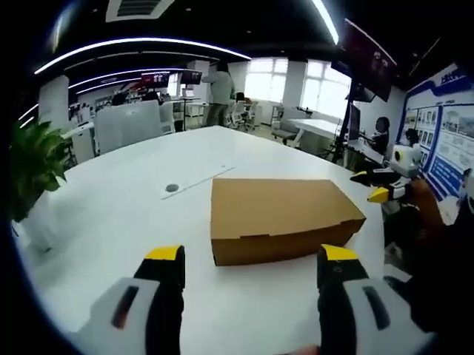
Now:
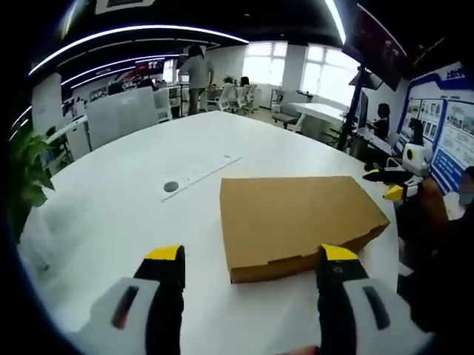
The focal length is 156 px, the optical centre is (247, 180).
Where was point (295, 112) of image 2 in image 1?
[294, 127]
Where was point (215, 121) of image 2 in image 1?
[214, 135]
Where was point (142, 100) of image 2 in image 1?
[147, 113]
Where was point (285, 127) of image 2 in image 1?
[284, 143]
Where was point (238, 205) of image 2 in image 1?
[225, 196]
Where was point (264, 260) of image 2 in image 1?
[241, 236]
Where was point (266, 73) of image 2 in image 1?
[267, 90]
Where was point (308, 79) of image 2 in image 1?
[308, 95]
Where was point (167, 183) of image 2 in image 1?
[168, 185]
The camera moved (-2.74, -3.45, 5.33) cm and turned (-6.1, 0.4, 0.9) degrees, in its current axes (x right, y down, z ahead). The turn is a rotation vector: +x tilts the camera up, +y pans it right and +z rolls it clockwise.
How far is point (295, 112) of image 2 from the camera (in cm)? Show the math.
Match in image 1: (294, 127)
Lens distortion: too large to triangulate
Depth by eye ≈ 256.1 cm
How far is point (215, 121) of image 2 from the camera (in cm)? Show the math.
Match in image 1: (214, 135)
Lens distortion: small
Corrected for the turn = (214, 135) rotated by (6.1, -0.4, -0.9) degrees = (211, 117)
Shift in x = 211 - 215 = -4 px, too small to triangulate
Depth by eye ≈ 83.1 cm
